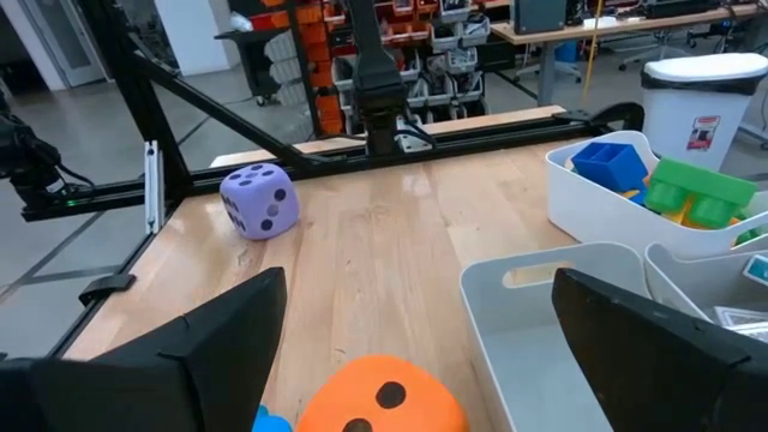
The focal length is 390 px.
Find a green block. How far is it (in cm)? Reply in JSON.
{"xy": [718, 192], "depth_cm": 31.0}
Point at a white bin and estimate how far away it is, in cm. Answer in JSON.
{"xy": [700, 88], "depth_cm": 168.5}
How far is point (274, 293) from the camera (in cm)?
9.4
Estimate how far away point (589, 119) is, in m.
0.667
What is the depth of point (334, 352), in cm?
34.9
